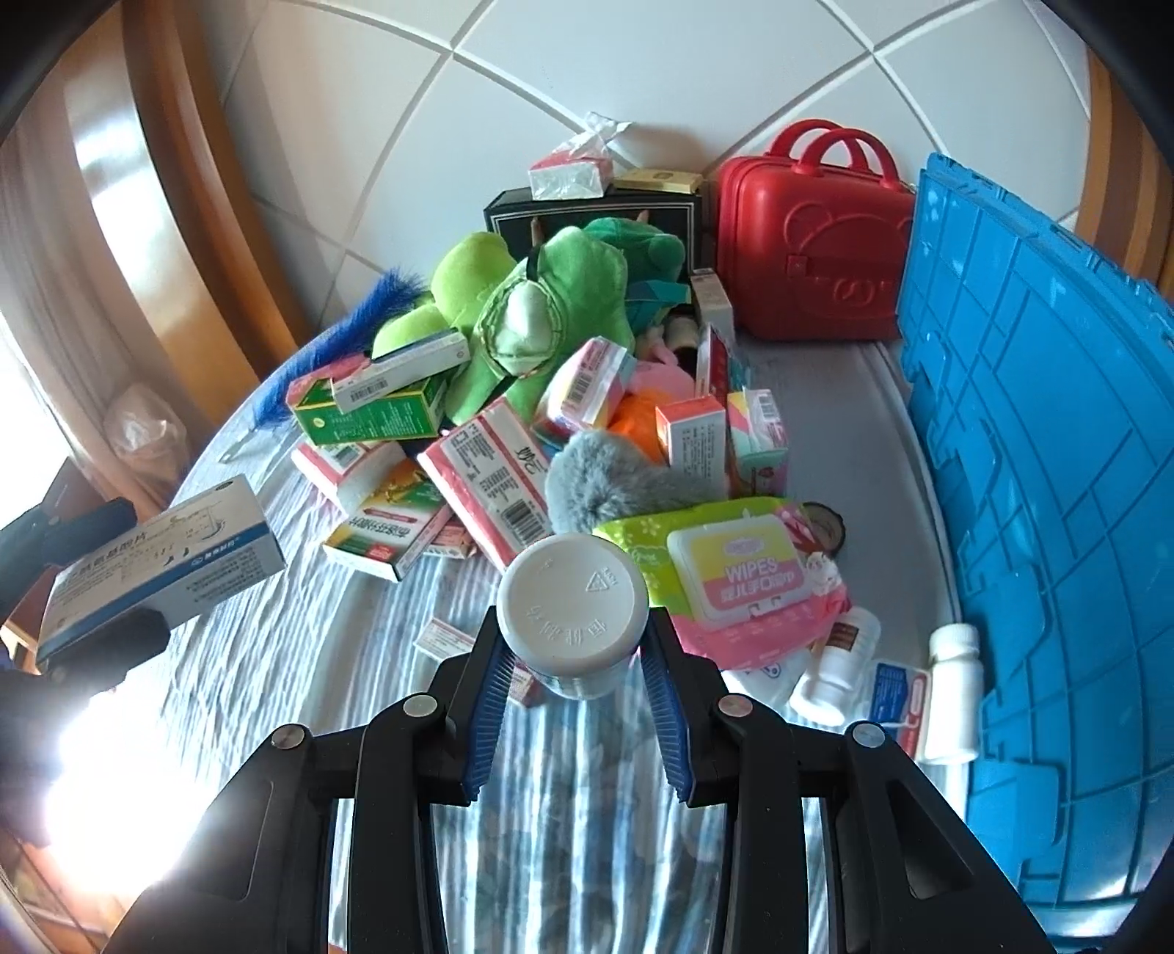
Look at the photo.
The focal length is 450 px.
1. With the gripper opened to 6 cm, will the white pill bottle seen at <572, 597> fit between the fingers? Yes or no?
yes
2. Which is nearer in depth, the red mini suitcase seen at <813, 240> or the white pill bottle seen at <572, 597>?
the white pill bottle
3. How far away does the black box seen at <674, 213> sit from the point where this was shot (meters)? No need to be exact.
0.47 m
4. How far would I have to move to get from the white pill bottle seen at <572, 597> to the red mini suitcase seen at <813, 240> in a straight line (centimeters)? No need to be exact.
50 cm
